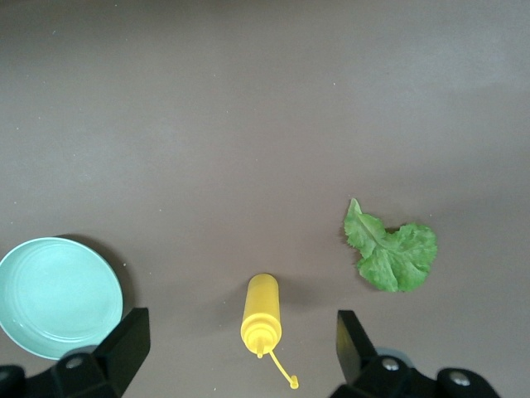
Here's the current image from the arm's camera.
Input: lateral delta fingertips to the lettuce leaf near 396,261
Options: right: 8 in | left: 8 in
Output: right: 8 in
Input: Robot, how far are your fingertips from the yellow squeeze bottle near 260,327?
Options: 8 in | 15 in
Output: 8 in
Input: Say the depth of the lettuce leaf near 396,261.
Options: 19 in | 37 in | 137 in | 71 in
Output: 19 in
